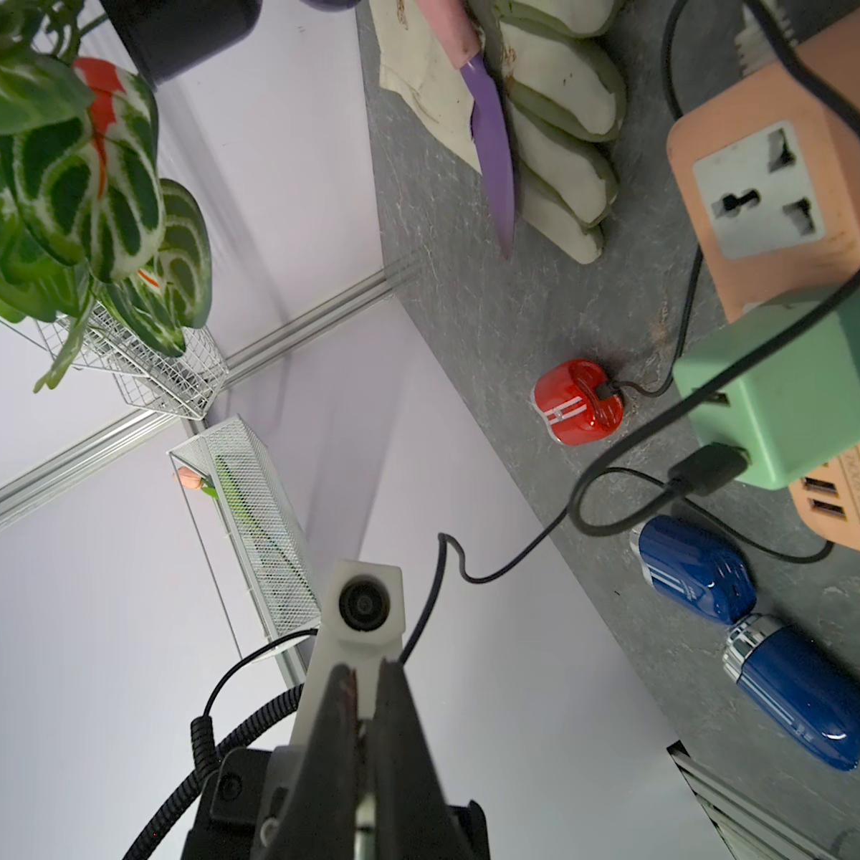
Question: In the direction the gripper is pointing, how far off is the small red shaver? No need to be exact.
Answer: 23 cm.

Question: Find the left/right offset of the small red shaver relative to the tips of the gripper. No need to be exact.
Answer: 14 cm right to line up with the small red shaver.

Question: Is the purple knife positioned to the left or right of the gripper in this frame?
Answer: Right.

Question: In this picture, how far from the camera is the purple knife? No need to be exact.
Answer: Looks like 30 cm.

Question: From the wrist camera's point of view, how high or low is the purple knife relative to the gripper's aim? No need to be exact.
Answer: Go 10 cm up.

